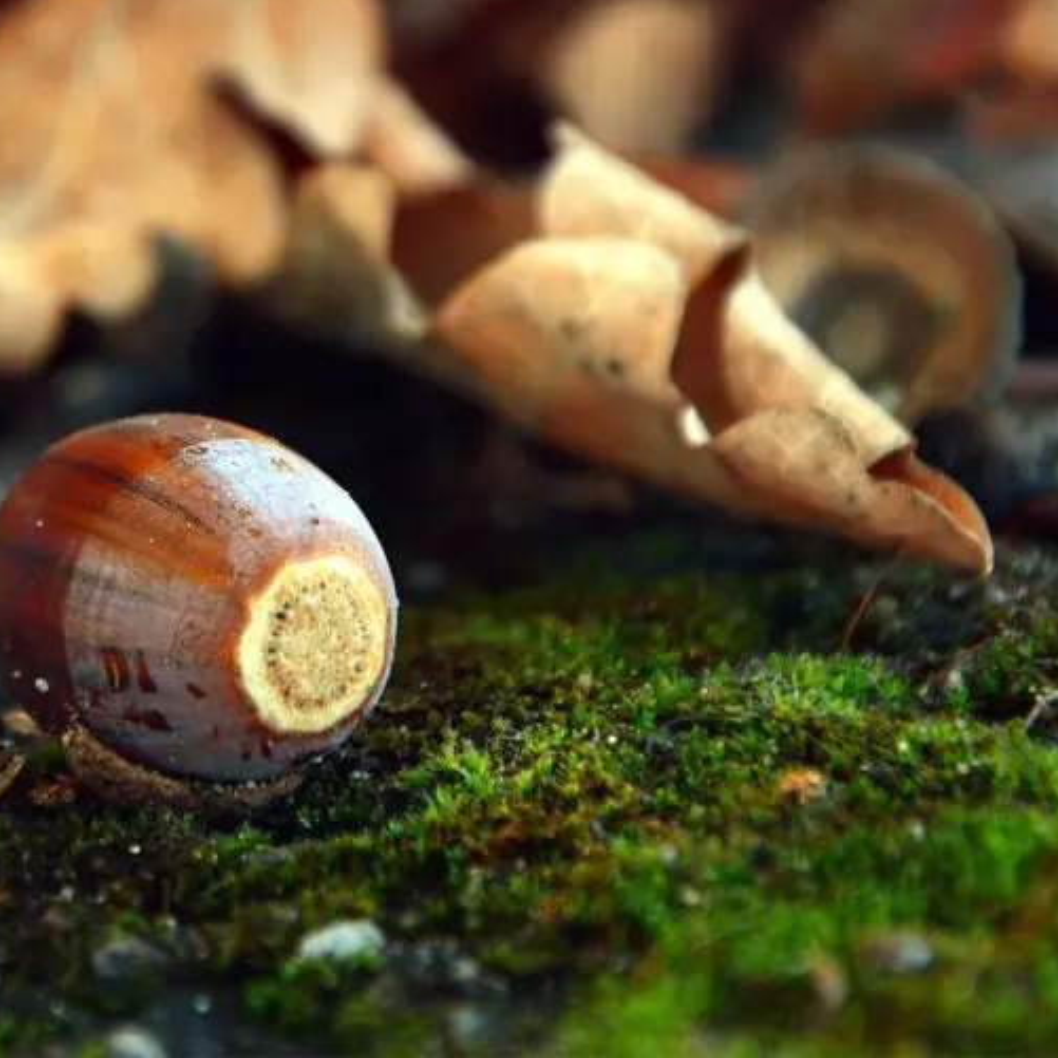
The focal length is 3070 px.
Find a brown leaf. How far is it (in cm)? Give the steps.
Position in the image: (636, 349)
Endpoints: (298, 193), (987, 531)
Size in pixels = √((987 − 298)² + (531 − 193)²) = 767 px
Actual size ≈ 4.0 cm
Depth = focal length × actual size / size in pixels = 3070 × 4.0 / 767 = 16.0 cm
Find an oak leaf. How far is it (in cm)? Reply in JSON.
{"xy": [178, 70], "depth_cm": 19.6}
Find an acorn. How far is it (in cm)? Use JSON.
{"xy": [186, 611], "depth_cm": 14.3}
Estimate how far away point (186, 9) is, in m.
0.199
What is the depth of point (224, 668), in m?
0.141
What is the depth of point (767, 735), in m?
0.144
